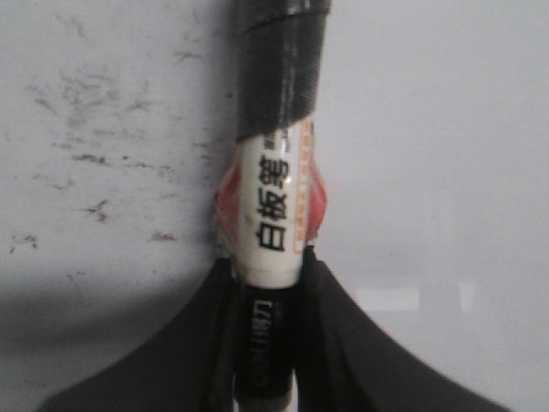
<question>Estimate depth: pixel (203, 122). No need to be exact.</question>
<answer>12 cm</answer>
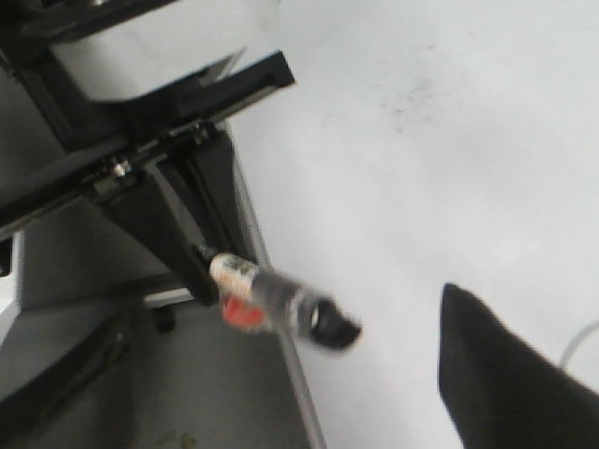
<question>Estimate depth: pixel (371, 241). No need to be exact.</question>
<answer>51 cm</answer>
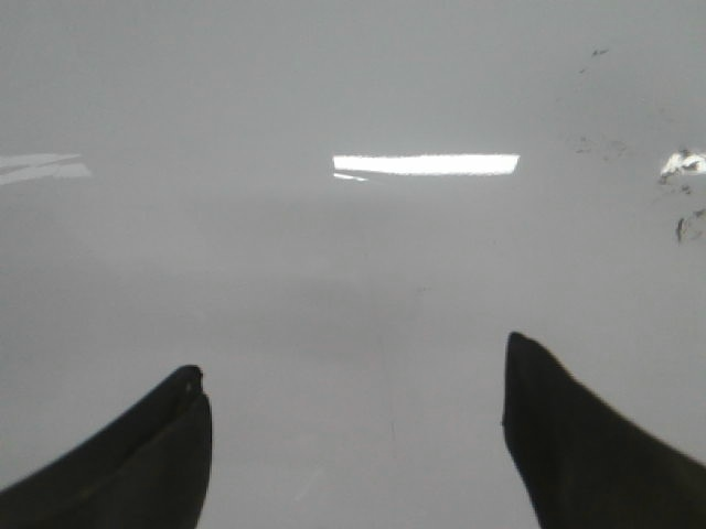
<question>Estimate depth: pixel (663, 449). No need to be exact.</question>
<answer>8 cm</answer>
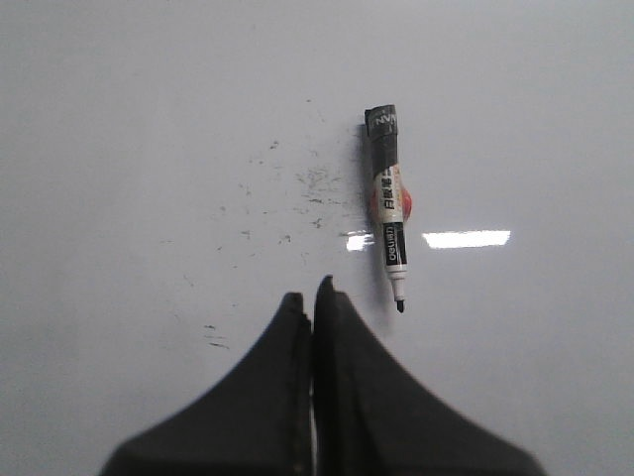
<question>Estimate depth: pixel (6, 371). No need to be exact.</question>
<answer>33 cm</answer>
